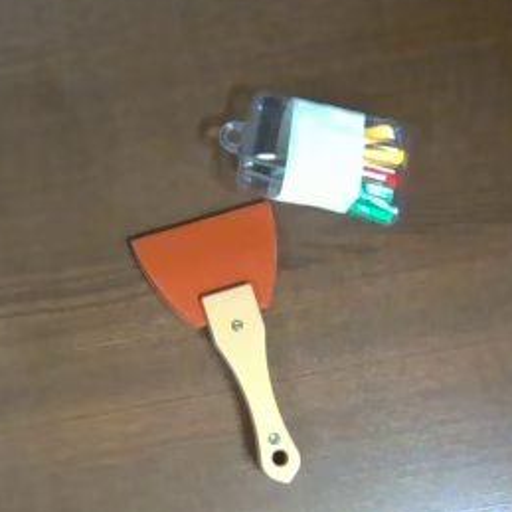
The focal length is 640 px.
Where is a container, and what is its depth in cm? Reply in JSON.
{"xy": [319, 151], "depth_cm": 41.8}
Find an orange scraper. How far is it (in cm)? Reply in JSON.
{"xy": [208, 257], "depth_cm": 43.4}
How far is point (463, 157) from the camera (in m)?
0.456
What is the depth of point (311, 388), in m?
0.430
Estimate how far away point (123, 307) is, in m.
0.436
